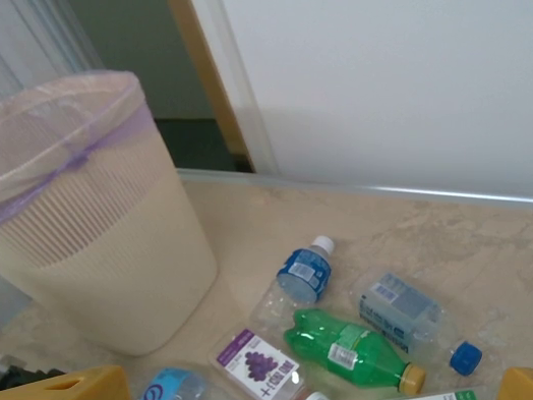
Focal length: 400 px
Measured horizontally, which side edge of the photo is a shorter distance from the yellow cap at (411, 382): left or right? right
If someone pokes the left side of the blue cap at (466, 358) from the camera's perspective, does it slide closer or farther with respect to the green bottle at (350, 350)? farther
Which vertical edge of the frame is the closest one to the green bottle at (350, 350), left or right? right
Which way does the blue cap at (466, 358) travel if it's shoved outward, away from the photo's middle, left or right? right
